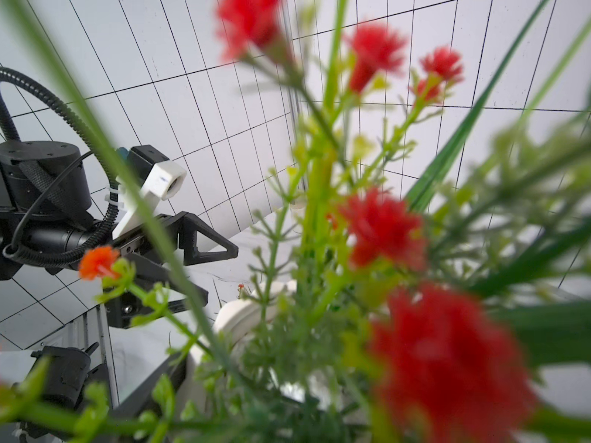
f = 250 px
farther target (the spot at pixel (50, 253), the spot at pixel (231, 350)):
The spot at pixel (50, 253).
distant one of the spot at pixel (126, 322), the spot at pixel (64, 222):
The spot at pixel (64, 222).
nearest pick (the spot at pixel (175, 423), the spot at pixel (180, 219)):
The spot at pixel (175, 423).
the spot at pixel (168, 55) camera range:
603 mm.
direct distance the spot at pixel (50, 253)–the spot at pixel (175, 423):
311 mm.
